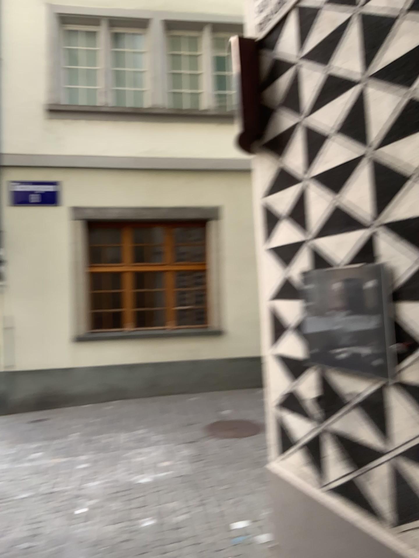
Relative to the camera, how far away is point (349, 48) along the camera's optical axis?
1738mm

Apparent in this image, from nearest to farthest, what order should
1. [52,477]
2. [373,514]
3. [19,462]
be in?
1. [373,514]
2. [52,477]
3. [19,462]

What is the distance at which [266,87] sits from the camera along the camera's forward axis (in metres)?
2.34

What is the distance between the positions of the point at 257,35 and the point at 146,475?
372 cm

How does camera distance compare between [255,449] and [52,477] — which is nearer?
[52,477]

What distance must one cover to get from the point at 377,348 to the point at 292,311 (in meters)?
0.55

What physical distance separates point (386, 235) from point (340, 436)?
31.6 inches

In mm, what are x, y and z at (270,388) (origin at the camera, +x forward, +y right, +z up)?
(2287, 293, -538)

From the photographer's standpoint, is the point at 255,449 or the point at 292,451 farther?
the point at 255,449

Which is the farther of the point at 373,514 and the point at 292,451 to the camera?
the point at 292,451

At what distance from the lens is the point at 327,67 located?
1.86 m

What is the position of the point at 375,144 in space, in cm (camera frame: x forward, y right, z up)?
(162, 57, 46)

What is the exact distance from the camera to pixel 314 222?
1.98 metres

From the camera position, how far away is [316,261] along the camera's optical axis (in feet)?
6.45

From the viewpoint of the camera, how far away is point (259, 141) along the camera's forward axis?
7.84 feet

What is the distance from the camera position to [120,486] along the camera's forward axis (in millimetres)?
4125

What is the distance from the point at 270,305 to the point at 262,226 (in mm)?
396

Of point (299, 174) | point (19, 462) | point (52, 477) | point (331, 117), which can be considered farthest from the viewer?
point (19, 462)

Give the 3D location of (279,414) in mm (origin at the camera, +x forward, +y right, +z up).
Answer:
(2242, 329, -653)

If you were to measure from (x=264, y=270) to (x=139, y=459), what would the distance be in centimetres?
317

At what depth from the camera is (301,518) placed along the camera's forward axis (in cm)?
206

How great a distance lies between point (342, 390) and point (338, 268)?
474 mm

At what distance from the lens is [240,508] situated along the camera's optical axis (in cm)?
355
